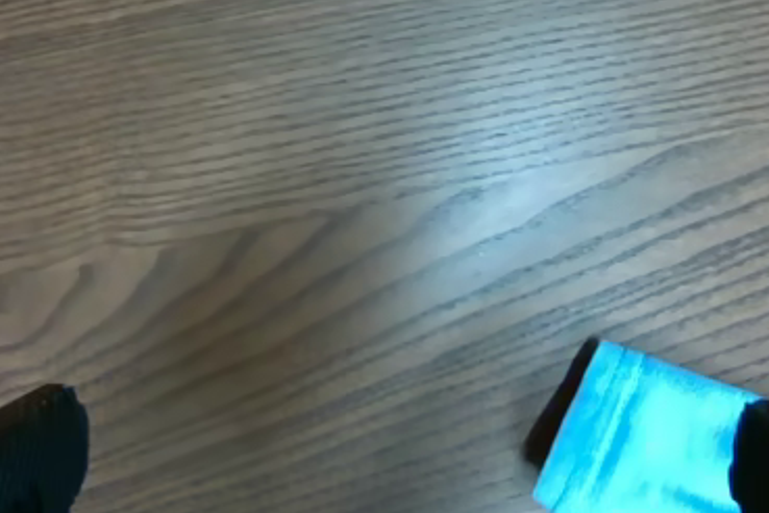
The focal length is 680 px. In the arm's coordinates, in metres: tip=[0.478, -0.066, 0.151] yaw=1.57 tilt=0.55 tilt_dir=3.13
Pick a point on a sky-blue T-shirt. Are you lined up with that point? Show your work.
Sky-blue T-shirt: pixel (642, 455)
Spot straight below the gripper: (406, 319)
Offset right in the image ≈ 0.079 m
Offset up in the image ≈ -0.042 m
Image right, in the arm's axes = (cos(yaw), sin(yaw)) = (cos(1.57), sin(1.57)) = (0.001, 1.000)
Image up, in the arm's axes = (-sin(yaw), cos(yaw)) = (-1.000, 0.001)
Move = offset right * image right + offset up * image up = 0.079 * (0.001, 1.000) + (-0.042) * (-1.000, 0.001) = (0.042, 0.079) m
Target = tip + move = (0.478, -0.066) + (0.042, 0.079) = (0.520, 0.013) m
Distance to move = sqrt(0.042^2 + 0.079^2) = 0.089 m
Lined up (within 0.02 m)? 0.089 >= 0.02, so no
